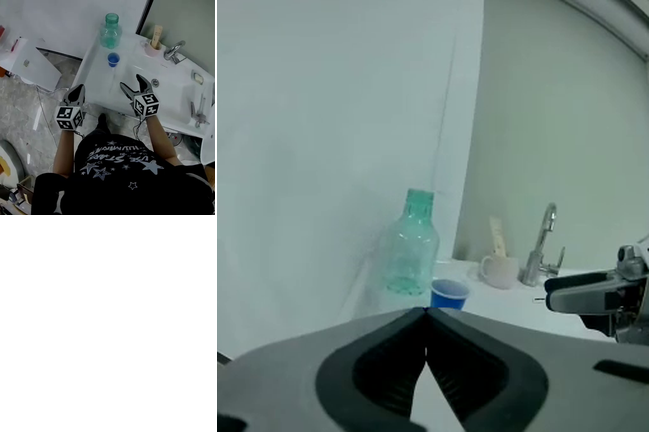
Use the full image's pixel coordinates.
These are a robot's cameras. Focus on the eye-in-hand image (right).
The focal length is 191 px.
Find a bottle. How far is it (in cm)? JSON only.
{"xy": [413, 244], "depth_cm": 42.4}
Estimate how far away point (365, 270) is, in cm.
46.8
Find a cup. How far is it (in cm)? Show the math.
Position in the image: (451, 295)
Opposite edges: (431, 292), (468, 296)
Size in the image = √((468 - 431)² + (296 - 292)²) = 37 px
Physical size ≈ 6.3 cm
Depth = focal length × physical size / size in the image = 191 × 6.3 / 37 = 32.5 cm
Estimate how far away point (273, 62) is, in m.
0.504
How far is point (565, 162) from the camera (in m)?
0.750
